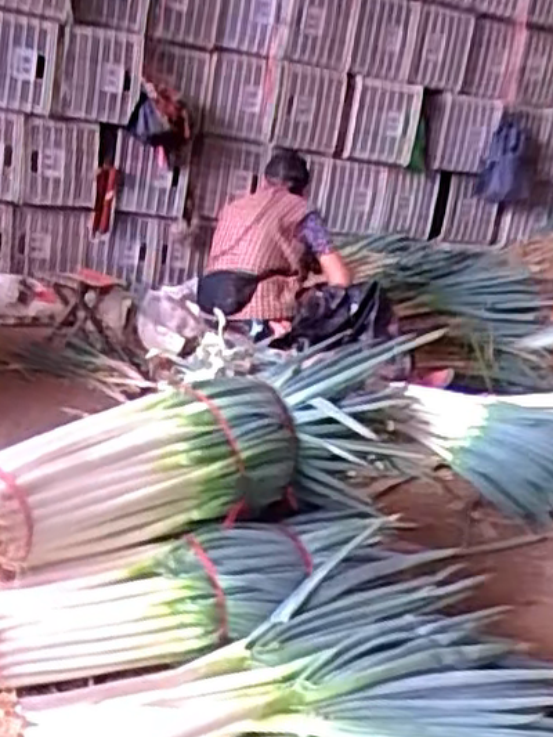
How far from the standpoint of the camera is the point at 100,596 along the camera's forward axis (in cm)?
146.9

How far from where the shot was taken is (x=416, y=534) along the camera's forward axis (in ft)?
7.62

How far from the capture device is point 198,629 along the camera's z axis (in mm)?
1493

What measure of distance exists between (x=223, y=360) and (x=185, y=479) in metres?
1.29

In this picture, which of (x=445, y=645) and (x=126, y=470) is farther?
(x=126, y=470)

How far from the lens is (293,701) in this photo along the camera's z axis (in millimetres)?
1260

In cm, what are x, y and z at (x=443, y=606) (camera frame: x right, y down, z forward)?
(30.3, 43.4, 164.3)

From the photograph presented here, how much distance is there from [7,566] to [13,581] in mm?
49

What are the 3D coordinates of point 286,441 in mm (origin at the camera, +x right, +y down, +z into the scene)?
(19, 138, 1682)

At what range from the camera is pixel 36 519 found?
1466mm

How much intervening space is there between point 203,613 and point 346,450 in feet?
1.42

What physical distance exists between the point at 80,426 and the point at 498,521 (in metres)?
1.31

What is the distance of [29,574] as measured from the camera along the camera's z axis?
1.44 m

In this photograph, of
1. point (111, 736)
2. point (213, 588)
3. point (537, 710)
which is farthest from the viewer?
point (213, 588)

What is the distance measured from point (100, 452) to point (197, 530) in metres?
0.22

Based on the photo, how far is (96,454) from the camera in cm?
155.2

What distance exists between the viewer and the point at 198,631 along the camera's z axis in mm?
1492

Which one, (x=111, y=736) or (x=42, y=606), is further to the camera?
(x=42, y=606)

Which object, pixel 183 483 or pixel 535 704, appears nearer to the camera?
pixel 535 704

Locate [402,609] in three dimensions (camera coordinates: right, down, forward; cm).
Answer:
(22.2, 42.4, 158.4)

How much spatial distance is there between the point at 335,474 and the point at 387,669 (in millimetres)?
495

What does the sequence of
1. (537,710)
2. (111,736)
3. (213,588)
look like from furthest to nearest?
(213,588)
(537,710)
(111,736)

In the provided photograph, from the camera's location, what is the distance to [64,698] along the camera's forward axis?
1219mm
